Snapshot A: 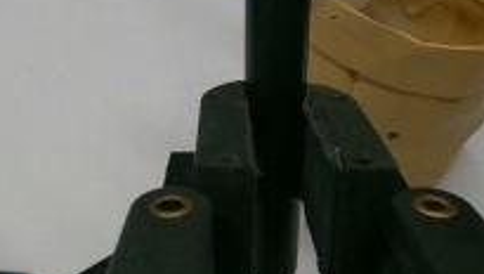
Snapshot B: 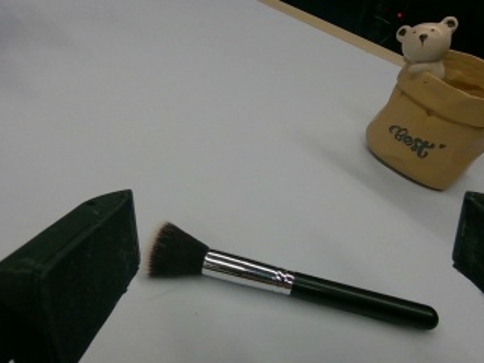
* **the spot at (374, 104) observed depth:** 0.320 metres
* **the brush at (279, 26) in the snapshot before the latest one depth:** 0.077 metres
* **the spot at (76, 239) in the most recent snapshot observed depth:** 0.065 metres
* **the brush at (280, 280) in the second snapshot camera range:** 0.162 metres
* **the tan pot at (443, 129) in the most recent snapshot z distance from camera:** 0.202 metres
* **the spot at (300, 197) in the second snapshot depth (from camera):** 0.219 metres
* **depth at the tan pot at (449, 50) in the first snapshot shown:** 0.140 metres
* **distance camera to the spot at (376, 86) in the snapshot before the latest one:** 0.157 metres
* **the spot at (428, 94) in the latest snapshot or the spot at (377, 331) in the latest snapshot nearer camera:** the spot at (377, 331) in the latest snapshot
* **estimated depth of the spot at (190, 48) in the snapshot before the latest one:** 0.256 metres
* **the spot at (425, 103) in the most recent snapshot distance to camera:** 0.203 metres
